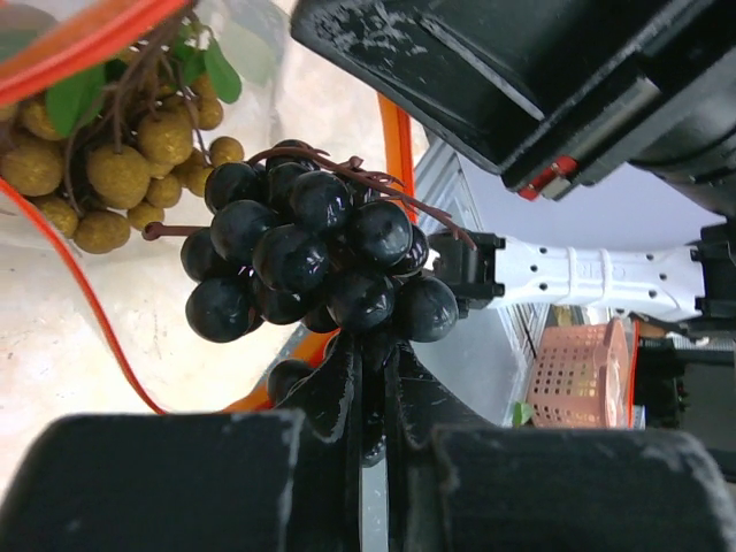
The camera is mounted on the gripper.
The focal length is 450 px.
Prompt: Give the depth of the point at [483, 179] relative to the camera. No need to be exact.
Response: 0.76 m

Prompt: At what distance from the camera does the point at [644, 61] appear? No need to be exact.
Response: 0.12 m

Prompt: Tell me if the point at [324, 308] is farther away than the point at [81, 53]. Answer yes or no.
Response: yes

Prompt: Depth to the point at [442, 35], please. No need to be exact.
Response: 0.12 m

